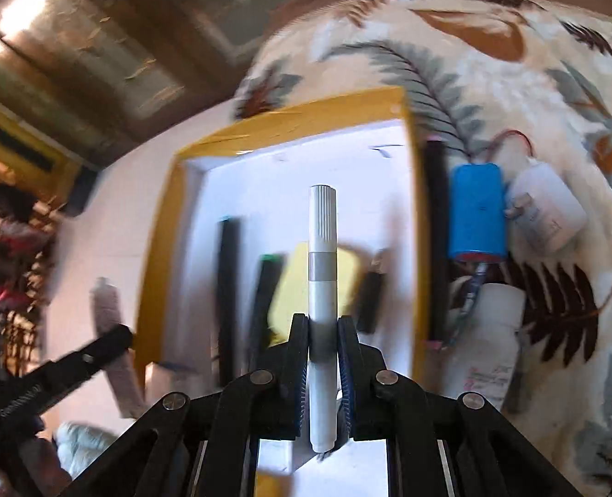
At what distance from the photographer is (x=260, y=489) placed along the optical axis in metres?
0.138

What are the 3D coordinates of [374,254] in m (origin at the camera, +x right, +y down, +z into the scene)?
(0.043, 0.004, 0.176)

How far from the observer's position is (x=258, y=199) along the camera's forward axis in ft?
0.784

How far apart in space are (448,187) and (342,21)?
29.5 centimetres

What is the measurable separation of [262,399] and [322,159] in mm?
187

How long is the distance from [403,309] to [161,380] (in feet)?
0.630

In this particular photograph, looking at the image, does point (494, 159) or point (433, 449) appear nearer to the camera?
point (433, 449)

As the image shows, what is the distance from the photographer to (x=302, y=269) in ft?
0.577

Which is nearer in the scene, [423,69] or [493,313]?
[493,313]

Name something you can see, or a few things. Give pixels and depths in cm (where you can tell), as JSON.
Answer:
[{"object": "black bar", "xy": [437, 242], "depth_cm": 15.6}, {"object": "small white jar", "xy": [545, 212], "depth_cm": 11.6}, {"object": "white marker", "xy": [323, 251], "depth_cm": 11.6}, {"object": "leaf-patterned blanket", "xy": [554, 95]}, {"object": "white bottle", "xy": [487, 348], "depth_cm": 11.4}]

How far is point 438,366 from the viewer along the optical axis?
144 millimetres

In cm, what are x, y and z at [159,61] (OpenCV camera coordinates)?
(-69.3, -87.2, 97.9)

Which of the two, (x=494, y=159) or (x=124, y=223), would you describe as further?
(x=124, y=223)

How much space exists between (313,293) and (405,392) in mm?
56

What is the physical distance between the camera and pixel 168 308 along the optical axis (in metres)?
0.247

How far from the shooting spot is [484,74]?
0.177 m

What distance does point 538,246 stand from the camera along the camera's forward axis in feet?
0.429

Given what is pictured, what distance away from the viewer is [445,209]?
0.523 ft
